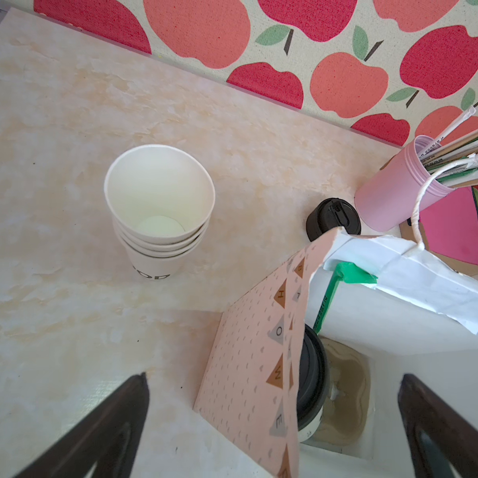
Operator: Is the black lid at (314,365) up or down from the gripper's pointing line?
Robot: Down
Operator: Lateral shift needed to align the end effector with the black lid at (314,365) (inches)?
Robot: Right by 1.3 inches
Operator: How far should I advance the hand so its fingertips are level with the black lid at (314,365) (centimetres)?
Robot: 8.1 centimetres
